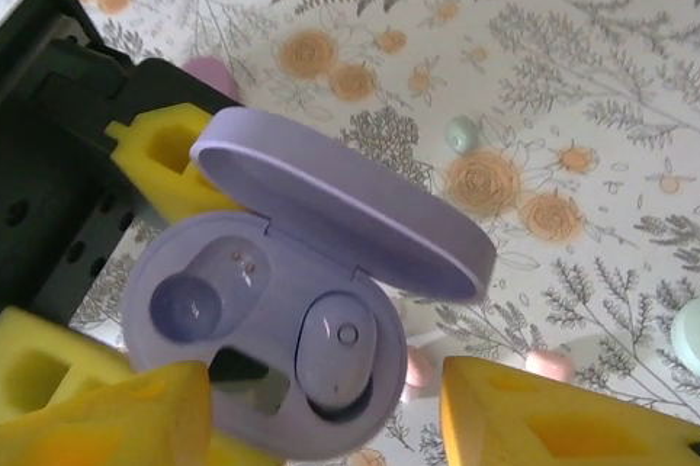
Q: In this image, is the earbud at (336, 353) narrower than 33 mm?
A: Yep.
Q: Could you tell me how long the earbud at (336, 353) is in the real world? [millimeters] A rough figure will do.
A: The longest measurement of the earbud at (336, 353) is around 22 mm.
